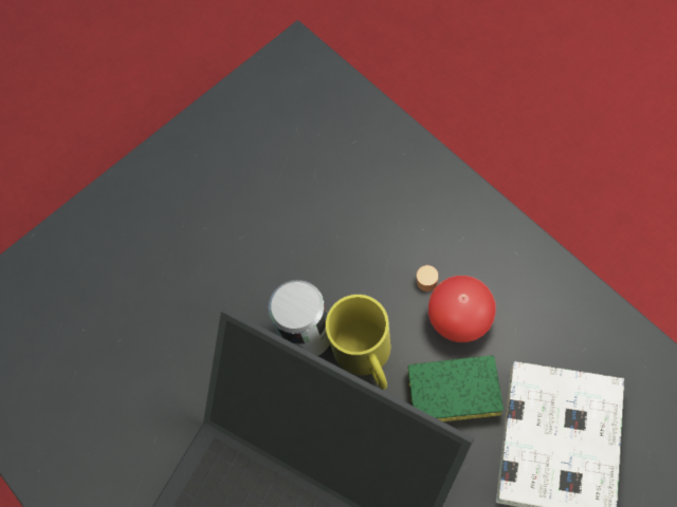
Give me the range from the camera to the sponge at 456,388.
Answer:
1.009 m.
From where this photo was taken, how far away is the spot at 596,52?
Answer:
1.920 m.
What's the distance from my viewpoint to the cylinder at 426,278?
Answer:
1.072 m.
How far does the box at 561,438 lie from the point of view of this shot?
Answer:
0.961 m.
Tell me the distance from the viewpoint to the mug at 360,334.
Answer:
1.071 m.
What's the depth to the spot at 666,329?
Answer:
1.653 m.
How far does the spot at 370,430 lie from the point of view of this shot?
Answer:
0.903 m.
